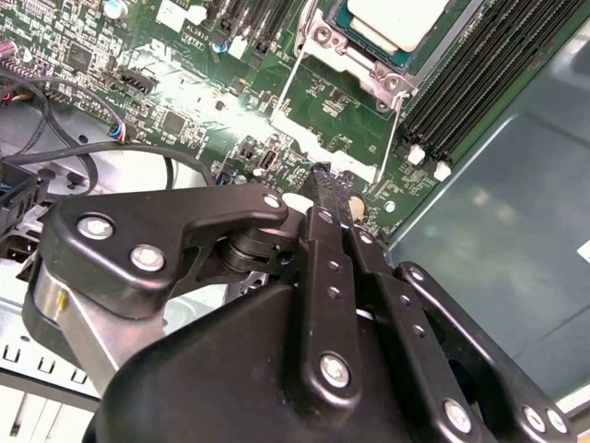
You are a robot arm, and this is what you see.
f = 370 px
pixel (135, 242) observed depth: 7.2 cm
pixel (324, 361) observed depth: 6.3 cm
pixel (240, 233) observed depth: 10.8 cm
pixel (67, 39) observed depth: 19.3 cm
